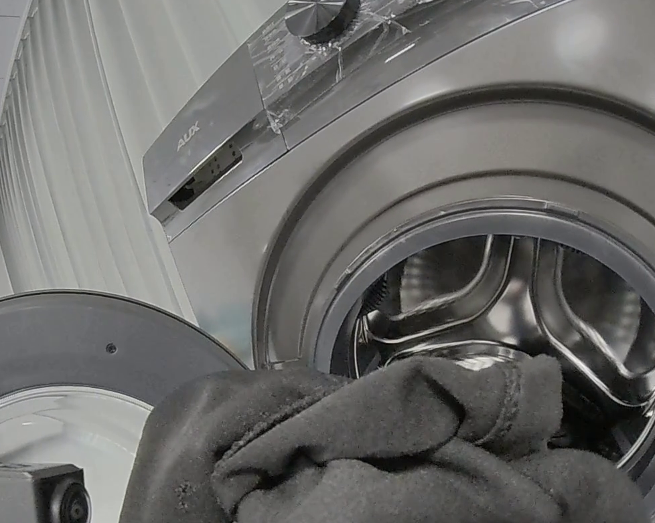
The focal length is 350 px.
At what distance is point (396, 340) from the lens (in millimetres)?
597

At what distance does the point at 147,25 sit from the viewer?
940mm

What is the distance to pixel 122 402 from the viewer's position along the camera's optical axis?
0.24 metres

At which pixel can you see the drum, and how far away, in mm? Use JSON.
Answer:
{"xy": [515, 326], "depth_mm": 473}

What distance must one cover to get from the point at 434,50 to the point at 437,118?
0.04 m

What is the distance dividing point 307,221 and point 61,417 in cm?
26.6

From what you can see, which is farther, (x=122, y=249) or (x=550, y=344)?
(x=122, y=249)

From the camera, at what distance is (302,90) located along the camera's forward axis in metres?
0.26

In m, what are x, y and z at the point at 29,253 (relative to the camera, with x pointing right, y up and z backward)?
(-2.288, 0.155, -2.140)

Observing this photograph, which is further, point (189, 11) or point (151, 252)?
point (151, 252)

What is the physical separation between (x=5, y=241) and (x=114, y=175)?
2947 millimetres

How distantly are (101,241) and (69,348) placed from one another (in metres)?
1.35

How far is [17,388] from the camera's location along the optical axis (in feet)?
0.66

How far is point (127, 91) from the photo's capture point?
3.428ft

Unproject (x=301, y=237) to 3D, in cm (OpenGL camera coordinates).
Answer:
(-2.2, 2.1, -30.2)

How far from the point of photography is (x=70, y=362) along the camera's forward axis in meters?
0.23

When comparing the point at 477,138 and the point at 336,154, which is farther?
the point at 336,154

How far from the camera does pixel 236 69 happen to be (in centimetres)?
29.9
